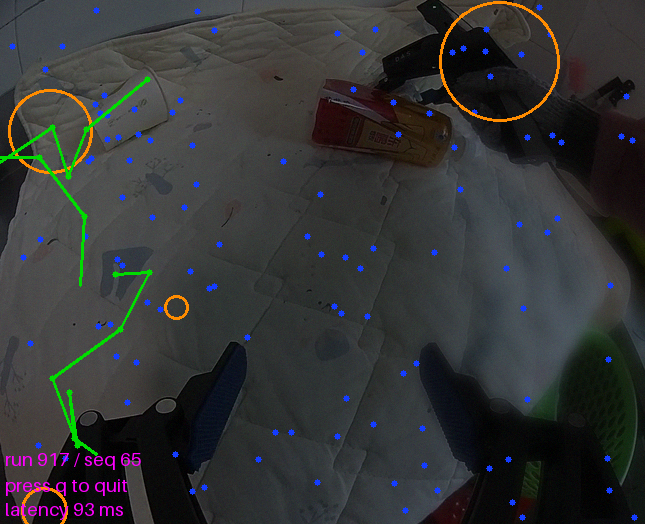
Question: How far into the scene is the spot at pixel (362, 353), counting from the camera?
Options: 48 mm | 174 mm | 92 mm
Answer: 174 mm

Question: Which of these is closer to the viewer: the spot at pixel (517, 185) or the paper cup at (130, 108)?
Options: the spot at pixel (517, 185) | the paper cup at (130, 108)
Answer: the paper cup at (130, 108)

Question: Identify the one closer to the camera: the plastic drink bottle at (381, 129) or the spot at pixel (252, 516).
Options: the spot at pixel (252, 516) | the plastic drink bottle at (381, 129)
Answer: the spot at pixel (252, 516)

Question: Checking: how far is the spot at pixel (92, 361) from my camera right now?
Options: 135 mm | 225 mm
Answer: 135 mm

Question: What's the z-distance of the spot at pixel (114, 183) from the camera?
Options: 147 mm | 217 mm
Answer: 217 mm

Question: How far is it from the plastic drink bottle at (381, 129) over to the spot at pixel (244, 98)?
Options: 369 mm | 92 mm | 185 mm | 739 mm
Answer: 185 mm

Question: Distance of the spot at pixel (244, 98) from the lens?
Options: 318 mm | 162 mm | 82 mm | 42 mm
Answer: 318 mm

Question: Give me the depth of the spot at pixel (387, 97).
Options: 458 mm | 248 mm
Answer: 248 mm

